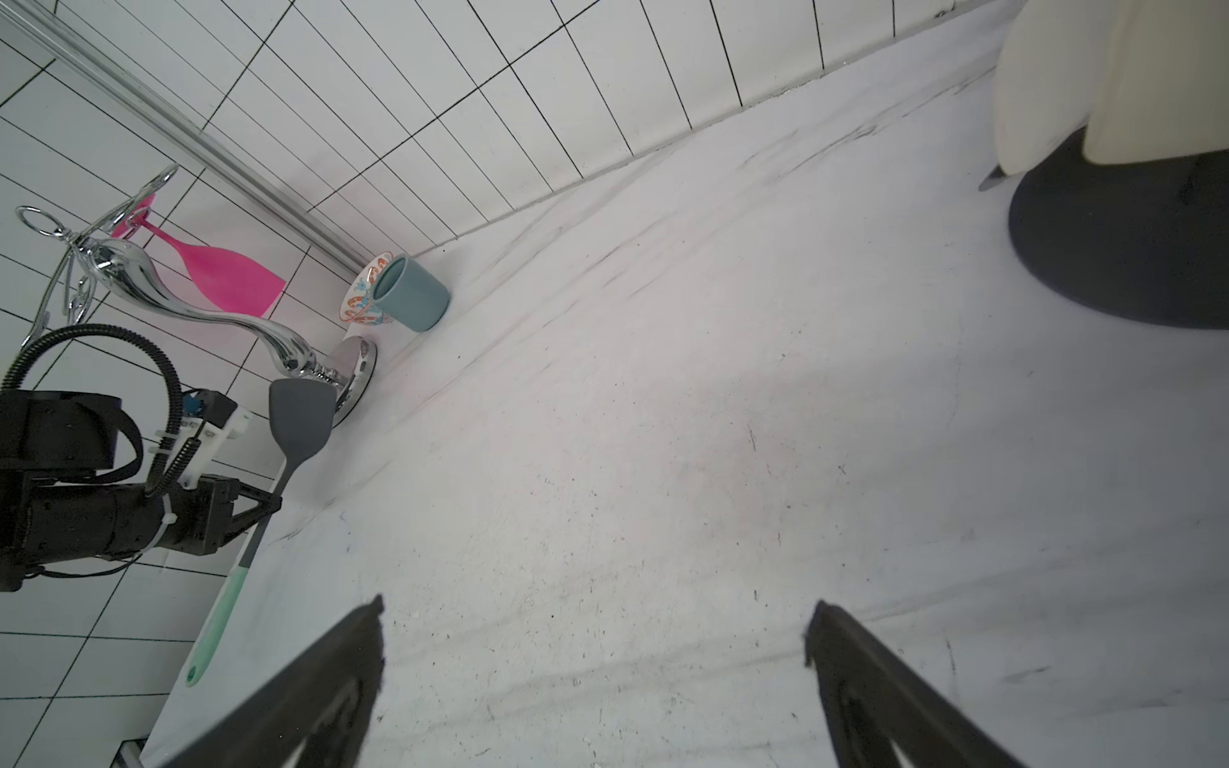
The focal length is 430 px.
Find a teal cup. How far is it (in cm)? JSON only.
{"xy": [411, 297], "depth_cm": 54.8}
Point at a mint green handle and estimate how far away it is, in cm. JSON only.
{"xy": [211, 635], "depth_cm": 53.3}
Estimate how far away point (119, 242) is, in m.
0.468
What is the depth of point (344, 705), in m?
0.080
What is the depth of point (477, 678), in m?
0.310
